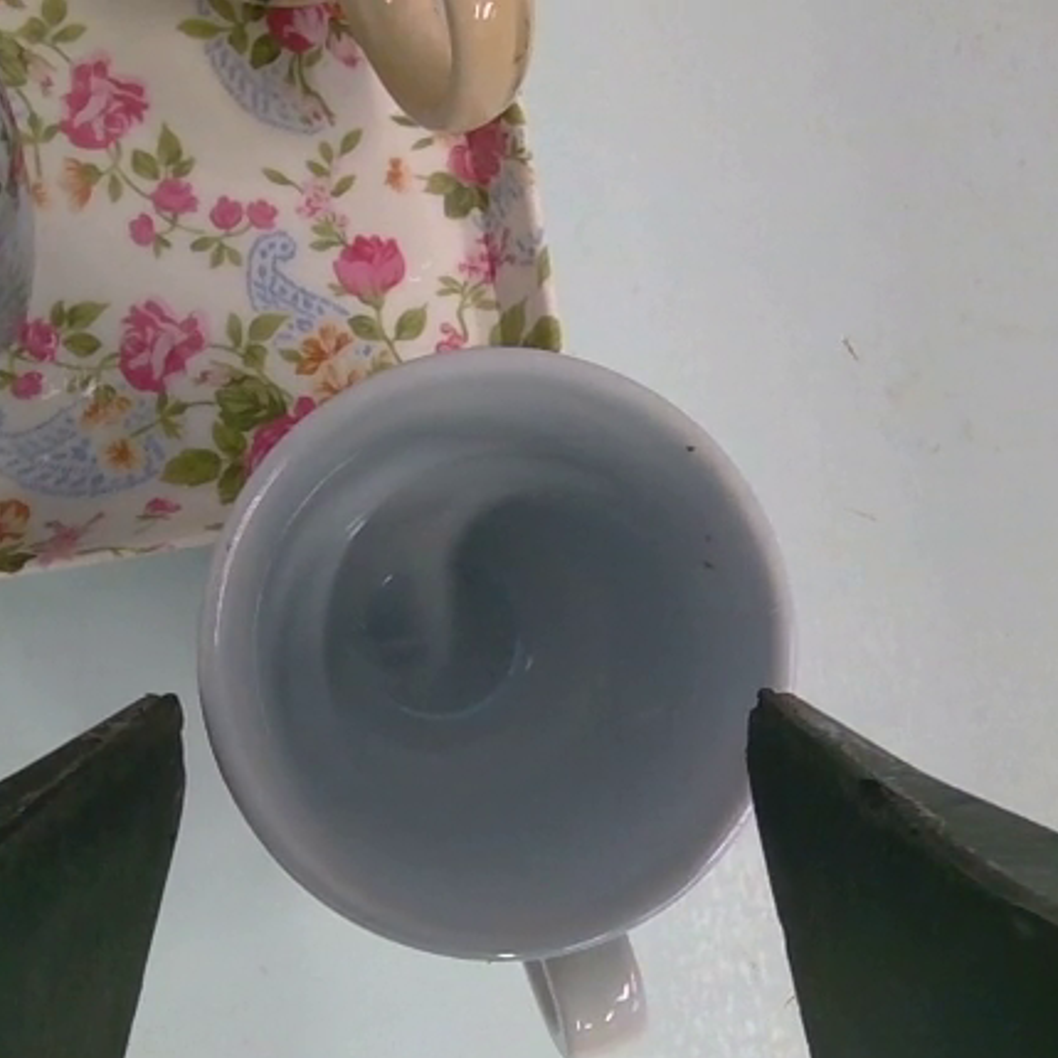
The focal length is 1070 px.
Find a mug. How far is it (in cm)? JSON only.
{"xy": [496, 642], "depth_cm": 20.4}
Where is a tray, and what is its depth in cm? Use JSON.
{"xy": [292, 242], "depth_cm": 23.6}
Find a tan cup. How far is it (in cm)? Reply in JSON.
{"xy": [445, 45], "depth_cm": 18.4}
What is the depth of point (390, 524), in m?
0.190
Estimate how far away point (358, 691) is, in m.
0.200
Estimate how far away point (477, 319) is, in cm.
24.4
